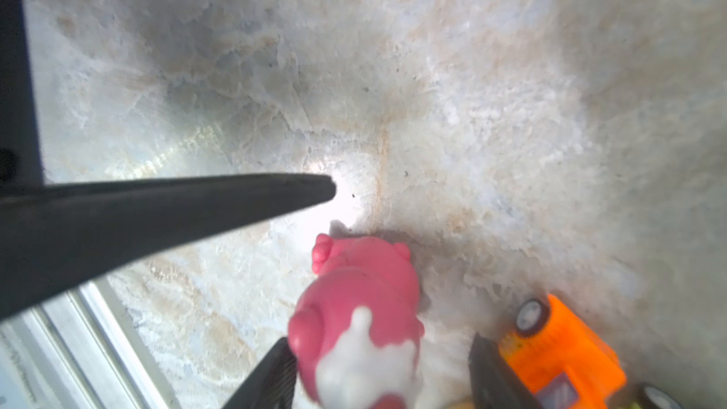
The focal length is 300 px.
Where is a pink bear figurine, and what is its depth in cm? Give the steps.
Pixel: (355, 327)
Edges: (288, 337), (419, 348)
Span in pixels = sqrt((419 - 288)^2 + (348 - 337)^2) = 131 px
True span: about 3.2 cm
Distance from the camera = focal length * true span / span in pixels = 300 * 3.2 / 131 = 7.3 cm
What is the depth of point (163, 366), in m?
0.154
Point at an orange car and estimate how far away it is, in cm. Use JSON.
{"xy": [559, 357], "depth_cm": 9.3}
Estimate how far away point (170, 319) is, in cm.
14.6
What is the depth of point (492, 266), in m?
0.113
